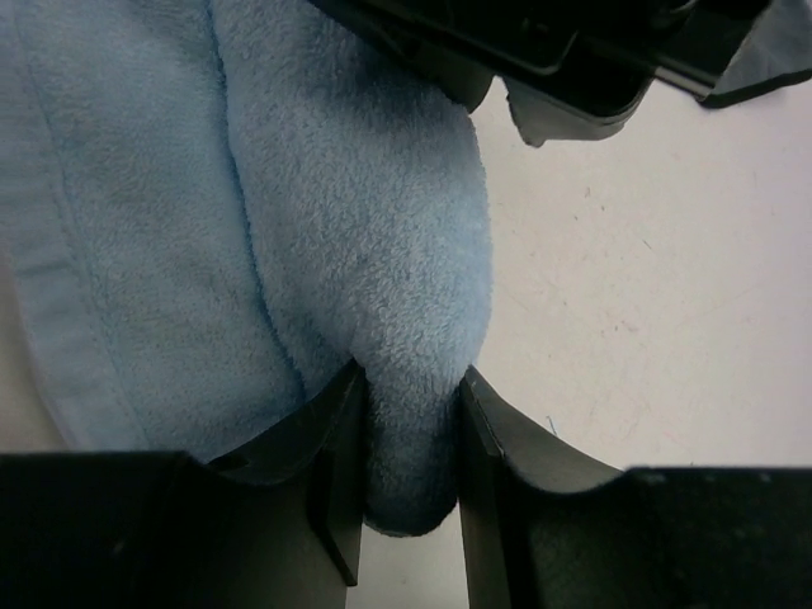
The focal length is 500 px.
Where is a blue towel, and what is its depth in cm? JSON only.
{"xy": [244, 206], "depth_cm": 14.2}
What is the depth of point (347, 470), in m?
0.093
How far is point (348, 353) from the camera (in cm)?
12.7
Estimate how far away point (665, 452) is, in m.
0.298
